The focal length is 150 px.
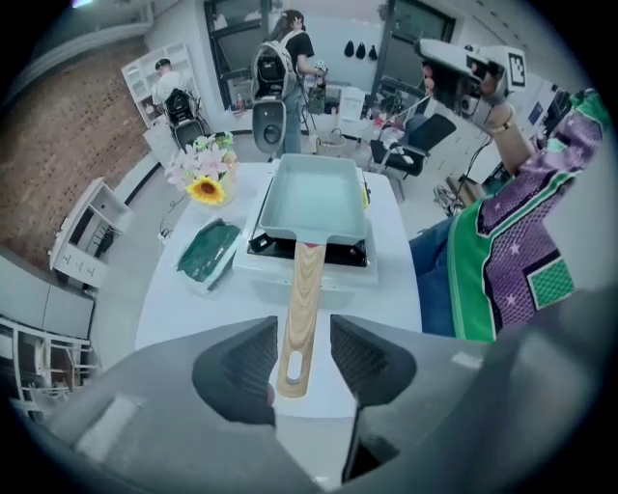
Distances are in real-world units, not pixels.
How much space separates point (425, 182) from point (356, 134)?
1.249 m

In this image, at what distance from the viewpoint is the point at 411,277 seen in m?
0.329

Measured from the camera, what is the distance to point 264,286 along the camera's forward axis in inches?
12.22

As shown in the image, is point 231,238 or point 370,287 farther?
point 231,238

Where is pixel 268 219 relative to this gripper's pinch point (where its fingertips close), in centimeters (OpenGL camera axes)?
(-7.3, 9.6, -13.2)

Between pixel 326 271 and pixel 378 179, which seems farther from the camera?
pixel 378 179

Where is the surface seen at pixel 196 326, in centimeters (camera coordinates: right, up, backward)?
(-24.6, -18.4, -25.4)

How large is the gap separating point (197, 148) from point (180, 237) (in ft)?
0.867

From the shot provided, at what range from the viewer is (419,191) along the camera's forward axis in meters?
1.602

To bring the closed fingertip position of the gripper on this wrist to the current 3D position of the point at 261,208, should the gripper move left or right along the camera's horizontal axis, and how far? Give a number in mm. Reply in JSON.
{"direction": "left", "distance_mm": 108}

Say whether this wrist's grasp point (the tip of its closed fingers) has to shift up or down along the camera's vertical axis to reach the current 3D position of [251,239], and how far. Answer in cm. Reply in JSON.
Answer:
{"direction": "up", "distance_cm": 6.2}

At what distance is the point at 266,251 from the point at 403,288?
0.331 meters

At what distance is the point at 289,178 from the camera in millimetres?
308

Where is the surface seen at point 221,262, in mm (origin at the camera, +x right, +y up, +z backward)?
(-194, -42, -303)

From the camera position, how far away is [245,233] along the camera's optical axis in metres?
0.276

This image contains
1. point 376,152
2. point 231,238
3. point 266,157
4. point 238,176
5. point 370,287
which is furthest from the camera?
point 266,157

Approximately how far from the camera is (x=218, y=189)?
0.324 metres

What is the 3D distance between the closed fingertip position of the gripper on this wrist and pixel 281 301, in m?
0.209

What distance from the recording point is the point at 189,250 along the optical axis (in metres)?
0.285

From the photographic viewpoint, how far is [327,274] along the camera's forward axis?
24.6 centimetres

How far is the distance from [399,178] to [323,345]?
216.0 cm

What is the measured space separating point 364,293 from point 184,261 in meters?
0.420

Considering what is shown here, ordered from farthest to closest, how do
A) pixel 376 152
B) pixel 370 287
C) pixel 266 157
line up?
pixel 266 157 → pixel 376 152 → pixel 370 287

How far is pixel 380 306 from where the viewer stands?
0.965 ft

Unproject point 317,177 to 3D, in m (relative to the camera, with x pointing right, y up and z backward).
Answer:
(0.022, 0.153, -0.313)

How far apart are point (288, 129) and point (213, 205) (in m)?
1.302

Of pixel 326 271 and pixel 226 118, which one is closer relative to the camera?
pixel 326 271
